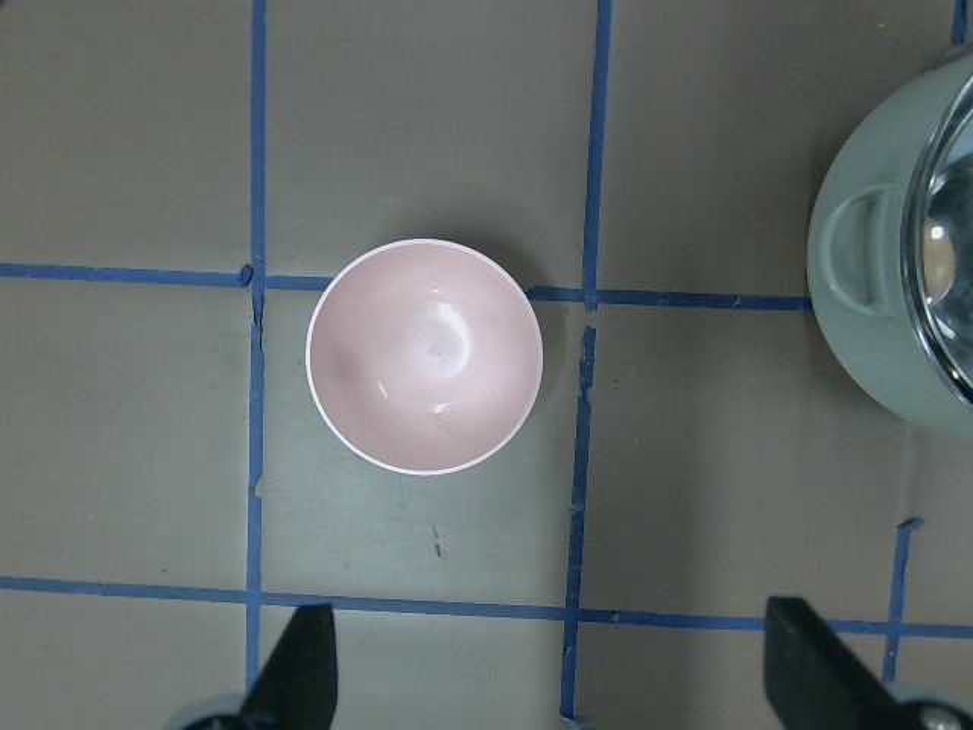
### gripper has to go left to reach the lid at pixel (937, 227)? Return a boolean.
false

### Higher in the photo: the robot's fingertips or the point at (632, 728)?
the robot's fingertips

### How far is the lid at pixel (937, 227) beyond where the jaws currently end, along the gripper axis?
29.9 cm

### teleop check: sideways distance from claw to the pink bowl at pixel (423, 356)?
left by 6.1 cm

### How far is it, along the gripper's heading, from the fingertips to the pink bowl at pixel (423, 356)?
34.8 cm

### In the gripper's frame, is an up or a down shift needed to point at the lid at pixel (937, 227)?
up

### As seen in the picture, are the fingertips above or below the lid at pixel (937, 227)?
below

